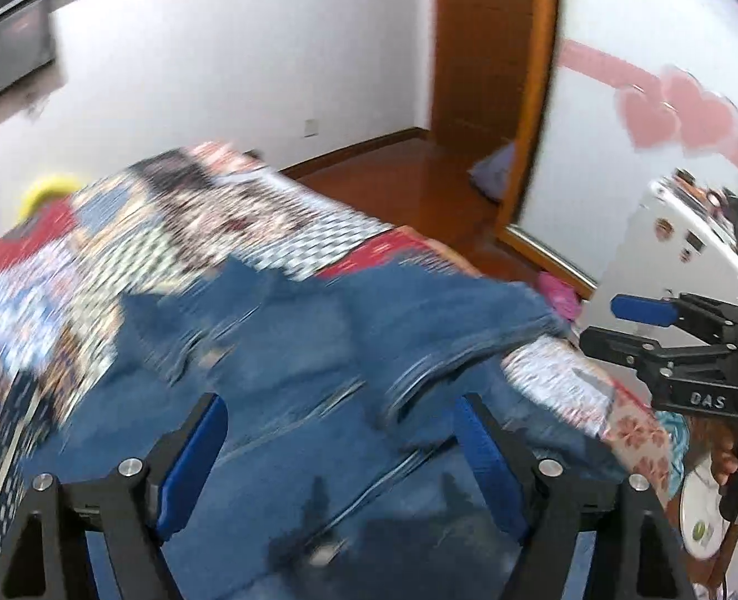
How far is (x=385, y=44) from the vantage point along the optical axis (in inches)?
59.20

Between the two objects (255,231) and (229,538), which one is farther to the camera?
(255,231)

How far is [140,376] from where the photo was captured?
0.843 ft

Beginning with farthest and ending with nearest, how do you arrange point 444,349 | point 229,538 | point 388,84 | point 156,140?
point 388,84 → point 156,140 → point 444,349 → point 229,538

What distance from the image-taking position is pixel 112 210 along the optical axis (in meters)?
0.45

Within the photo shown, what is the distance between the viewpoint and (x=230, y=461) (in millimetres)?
228

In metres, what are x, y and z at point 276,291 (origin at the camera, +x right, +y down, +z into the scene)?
(-0.095, -0.009, 0.346)

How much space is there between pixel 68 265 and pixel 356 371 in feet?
1.66

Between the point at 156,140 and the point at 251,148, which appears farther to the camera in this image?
the point at 251,148

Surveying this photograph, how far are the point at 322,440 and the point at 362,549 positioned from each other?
3.69 inches

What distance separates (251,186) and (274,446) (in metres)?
0.51

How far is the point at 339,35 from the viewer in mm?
1306

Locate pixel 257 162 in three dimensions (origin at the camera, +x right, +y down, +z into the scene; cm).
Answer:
(-24.3, -30.9, 69.0)

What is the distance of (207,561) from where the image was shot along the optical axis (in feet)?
0.56

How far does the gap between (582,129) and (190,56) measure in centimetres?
140.9

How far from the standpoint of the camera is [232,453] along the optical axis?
0.767ft

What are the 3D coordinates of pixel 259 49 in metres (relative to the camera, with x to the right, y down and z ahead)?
(-0.435, -1.069, 1.109)

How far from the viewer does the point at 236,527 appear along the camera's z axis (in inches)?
7.57

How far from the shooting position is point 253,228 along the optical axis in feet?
1.65

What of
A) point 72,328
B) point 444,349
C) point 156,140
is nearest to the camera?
point 444,349

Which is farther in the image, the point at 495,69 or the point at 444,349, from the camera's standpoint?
the point at 495,69

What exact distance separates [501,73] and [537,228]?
0.91 meters

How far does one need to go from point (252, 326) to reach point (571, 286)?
4.104 ft
